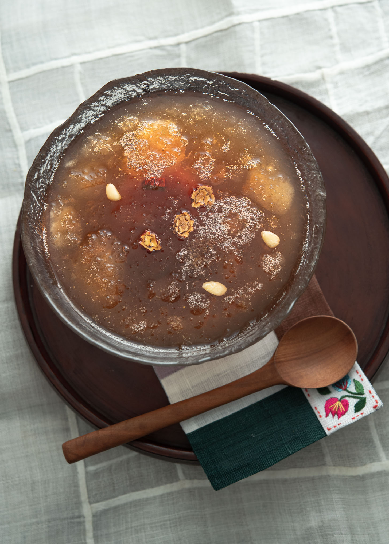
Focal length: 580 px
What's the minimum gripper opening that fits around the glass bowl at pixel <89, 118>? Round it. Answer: 17 cm
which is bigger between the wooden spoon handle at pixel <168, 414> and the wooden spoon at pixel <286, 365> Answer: the wooden spoon
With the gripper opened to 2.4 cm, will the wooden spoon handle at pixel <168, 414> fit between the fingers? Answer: yes
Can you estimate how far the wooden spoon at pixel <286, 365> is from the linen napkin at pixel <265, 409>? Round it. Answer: 3 cm
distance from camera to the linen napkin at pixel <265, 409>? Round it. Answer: 36 cm
